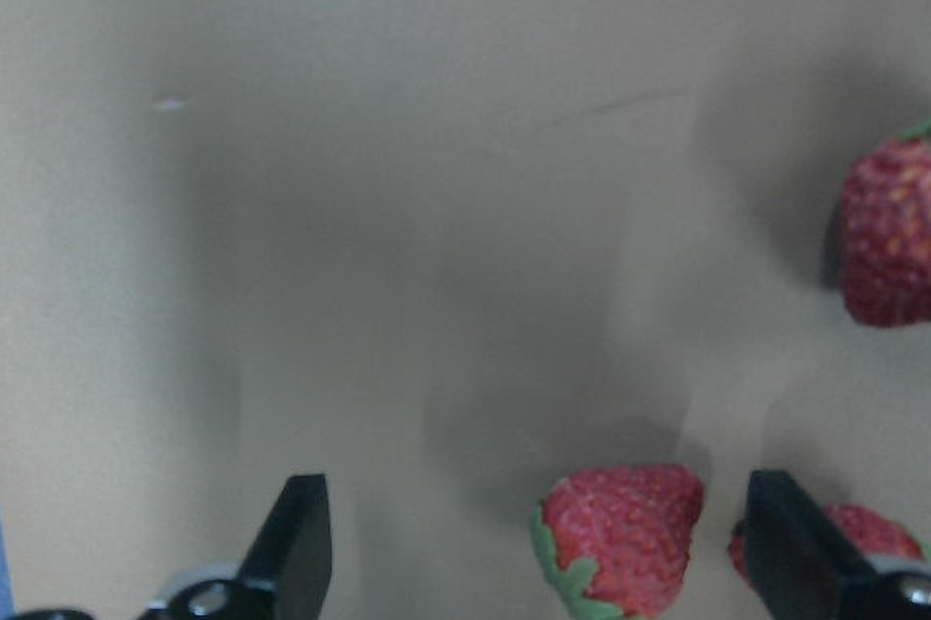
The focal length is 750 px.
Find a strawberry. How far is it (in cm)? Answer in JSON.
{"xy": [609, 532], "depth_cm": 13.6}
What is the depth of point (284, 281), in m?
0.147
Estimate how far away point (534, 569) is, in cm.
17.3
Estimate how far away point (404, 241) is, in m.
0.141
